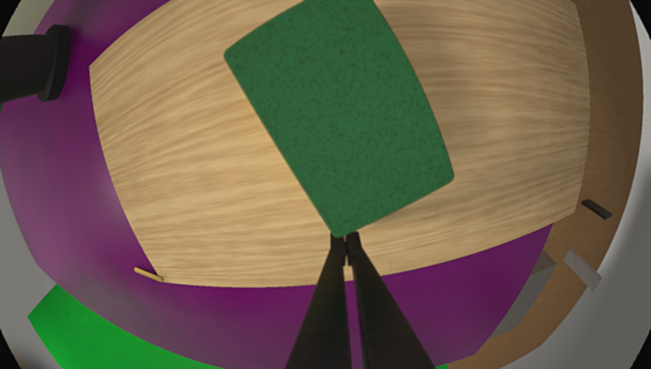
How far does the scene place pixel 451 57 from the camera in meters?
0.098

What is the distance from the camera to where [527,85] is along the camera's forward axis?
0.097 m

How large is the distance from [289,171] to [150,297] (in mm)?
256

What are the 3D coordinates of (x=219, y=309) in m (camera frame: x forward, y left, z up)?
(0.181, 0.106, -0.126)

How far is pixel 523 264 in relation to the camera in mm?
156

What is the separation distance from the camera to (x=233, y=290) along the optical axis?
0.167 meters

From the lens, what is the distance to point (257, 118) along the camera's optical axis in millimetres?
114

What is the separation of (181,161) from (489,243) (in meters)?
0.239

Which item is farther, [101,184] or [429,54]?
[101,184]

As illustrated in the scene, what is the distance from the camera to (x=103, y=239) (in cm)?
16.1

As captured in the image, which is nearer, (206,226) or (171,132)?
(171,132)

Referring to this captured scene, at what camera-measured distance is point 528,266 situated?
0.520ft

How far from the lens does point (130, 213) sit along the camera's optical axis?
0.142 m

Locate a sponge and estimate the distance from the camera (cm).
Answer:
[343,110], 7.4 cm

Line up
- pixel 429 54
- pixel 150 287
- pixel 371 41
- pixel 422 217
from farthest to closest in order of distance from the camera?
pixel 150 287, pixel 422 217, pixel 429 54, pixel 371 41

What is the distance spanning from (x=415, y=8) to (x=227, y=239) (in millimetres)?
190

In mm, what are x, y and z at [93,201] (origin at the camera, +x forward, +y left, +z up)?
(143, 250, -19)

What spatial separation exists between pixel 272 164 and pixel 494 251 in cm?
19.4
